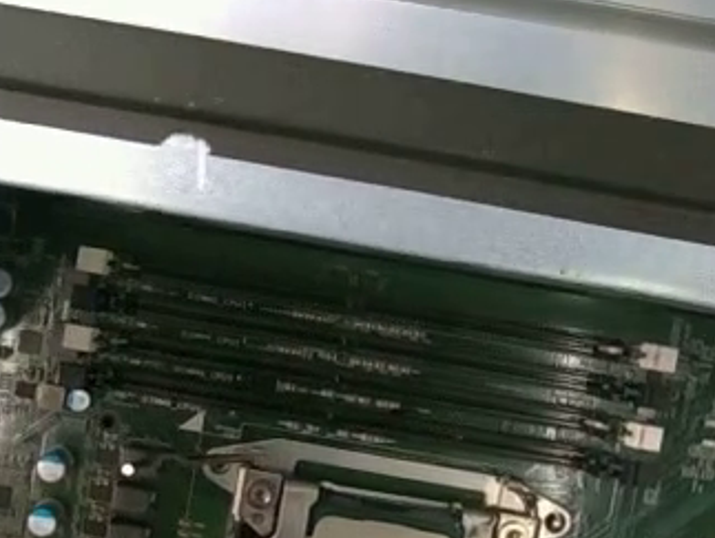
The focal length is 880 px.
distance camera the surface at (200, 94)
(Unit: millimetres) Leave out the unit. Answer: 93
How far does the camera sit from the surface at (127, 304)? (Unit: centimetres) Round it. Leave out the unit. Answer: 24
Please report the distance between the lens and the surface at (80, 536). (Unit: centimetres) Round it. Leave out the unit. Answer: 24
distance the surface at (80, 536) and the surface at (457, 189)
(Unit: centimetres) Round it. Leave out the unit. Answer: 19
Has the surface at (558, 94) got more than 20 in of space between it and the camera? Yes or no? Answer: no
